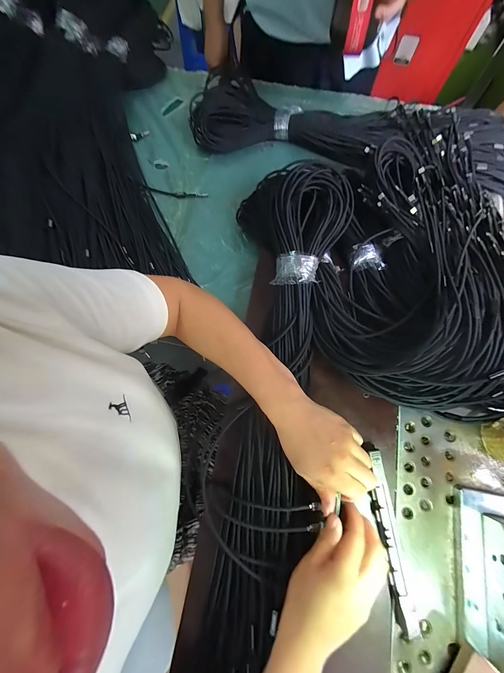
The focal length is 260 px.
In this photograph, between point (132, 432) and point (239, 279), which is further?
point (239, 279)

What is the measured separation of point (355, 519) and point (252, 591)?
0.441 ft

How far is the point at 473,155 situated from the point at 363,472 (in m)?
0.596

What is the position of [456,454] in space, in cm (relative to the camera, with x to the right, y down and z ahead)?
(26.4, 15.1, 33.5)

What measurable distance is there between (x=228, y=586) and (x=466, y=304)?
1.370 feet

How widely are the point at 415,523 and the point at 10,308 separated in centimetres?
45.5

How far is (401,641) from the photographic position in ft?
0.949

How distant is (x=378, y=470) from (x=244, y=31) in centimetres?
87.0

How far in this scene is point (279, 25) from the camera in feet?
1.742

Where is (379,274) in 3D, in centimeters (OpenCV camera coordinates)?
(18.5, -9.2, 37.1)

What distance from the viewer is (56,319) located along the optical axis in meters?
0.198

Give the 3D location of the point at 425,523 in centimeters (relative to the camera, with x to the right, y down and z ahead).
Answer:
(20.9, 22.4, 31.6)

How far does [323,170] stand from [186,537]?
0.643 metres

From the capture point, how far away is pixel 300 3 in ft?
1.618

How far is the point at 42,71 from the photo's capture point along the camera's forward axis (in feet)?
1.787

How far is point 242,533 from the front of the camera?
11.72 inches

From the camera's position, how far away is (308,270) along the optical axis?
1.189 ft

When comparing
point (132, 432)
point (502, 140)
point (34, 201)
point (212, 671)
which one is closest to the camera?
point (132, 432)

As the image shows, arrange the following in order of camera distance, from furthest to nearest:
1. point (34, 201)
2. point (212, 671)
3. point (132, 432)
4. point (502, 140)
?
point (502, 140) > point (34, 201) > point (212, 671) > point (132, 432)

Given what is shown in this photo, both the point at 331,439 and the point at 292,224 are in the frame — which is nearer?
the point at 331,439

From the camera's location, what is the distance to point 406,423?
1.139 feet

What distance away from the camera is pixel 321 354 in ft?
1.150

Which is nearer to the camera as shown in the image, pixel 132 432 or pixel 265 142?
pixel 132 432
